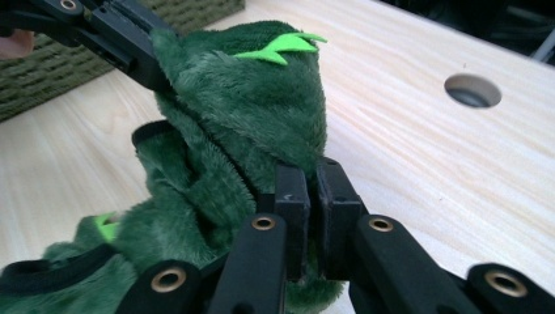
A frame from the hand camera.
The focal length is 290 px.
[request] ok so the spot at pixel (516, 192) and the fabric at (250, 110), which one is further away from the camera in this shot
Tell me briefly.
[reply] The spot at pixel (516, 192), I'd say.
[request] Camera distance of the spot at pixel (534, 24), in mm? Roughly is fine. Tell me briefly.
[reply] It's about 1378 millimetres away.
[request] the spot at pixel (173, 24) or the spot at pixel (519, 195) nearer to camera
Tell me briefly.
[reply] The spot at pixel (519, 195), I think.
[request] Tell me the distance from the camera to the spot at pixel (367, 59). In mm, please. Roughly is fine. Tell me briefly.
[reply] It's roughly 308 millimetres from the lens.
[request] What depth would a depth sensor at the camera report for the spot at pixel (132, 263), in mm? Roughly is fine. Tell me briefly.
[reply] Its depth is about 142 millimetres.
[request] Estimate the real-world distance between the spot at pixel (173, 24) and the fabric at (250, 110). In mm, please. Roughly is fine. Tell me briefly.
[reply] The distance is about 316 millimetres.
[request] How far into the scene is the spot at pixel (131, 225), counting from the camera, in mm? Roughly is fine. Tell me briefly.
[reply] Its depth is about 153 millimetres.
